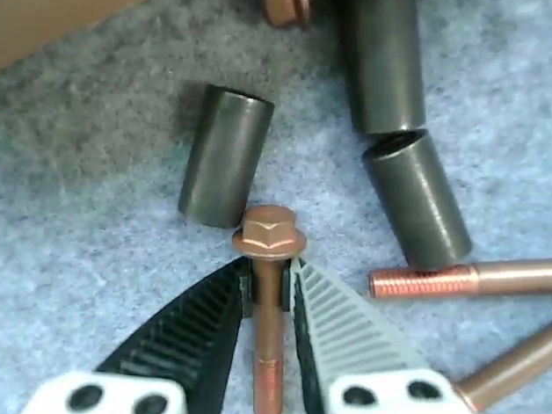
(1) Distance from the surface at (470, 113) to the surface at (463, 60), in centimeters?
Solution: 1.3 cm
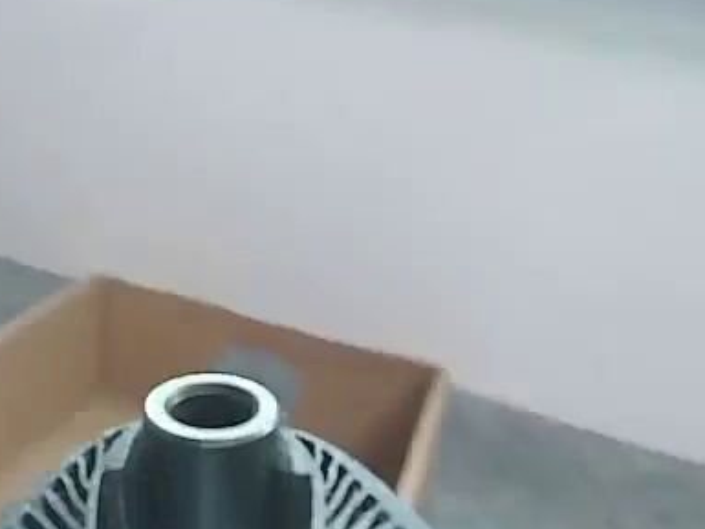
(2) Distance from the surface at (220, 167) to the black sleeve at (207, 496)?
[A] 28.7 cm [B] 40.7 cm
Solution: B
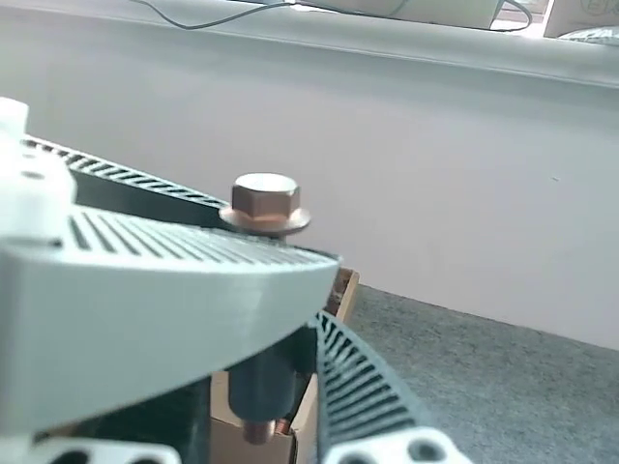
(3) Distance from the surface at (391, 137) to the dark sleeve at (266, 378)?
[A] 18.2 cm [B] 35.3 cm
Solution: B
